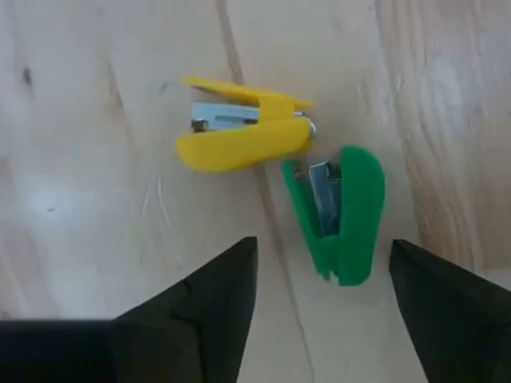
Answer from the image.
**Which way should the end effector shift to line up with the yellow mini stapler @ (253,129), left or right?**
Left.

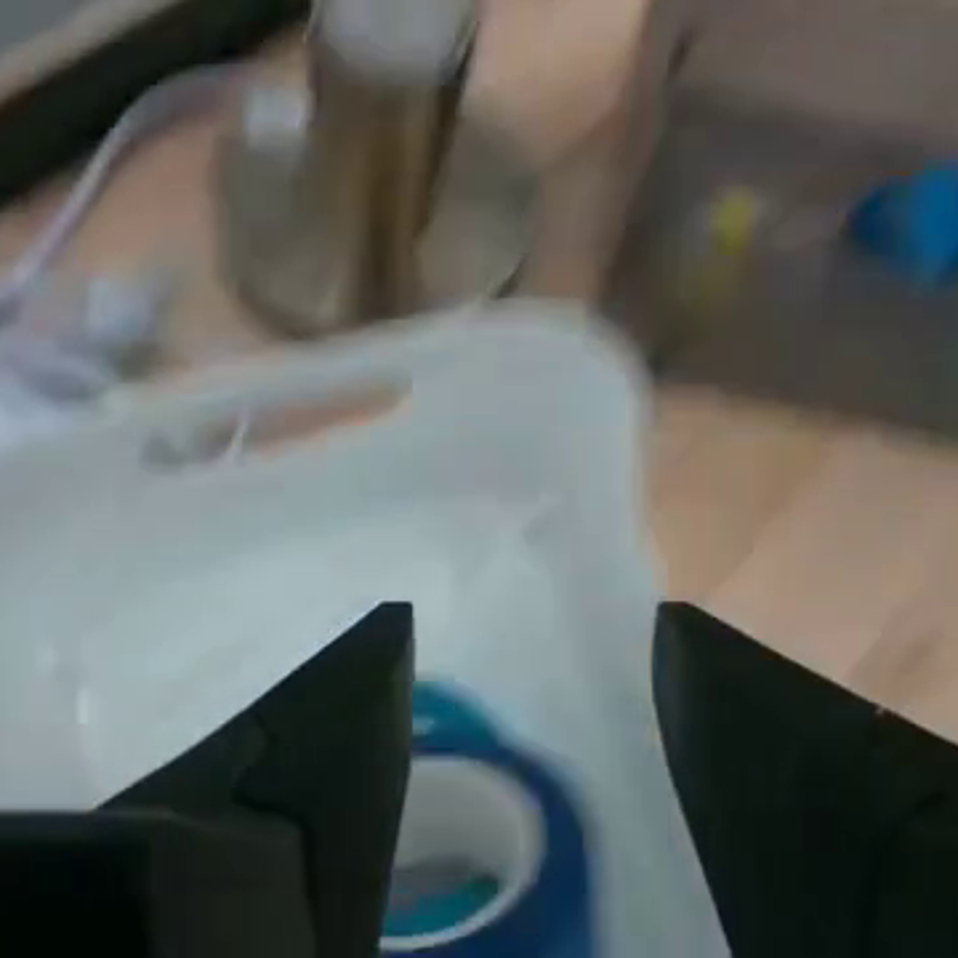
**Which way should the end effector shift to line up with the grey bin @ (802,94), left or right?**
Right.

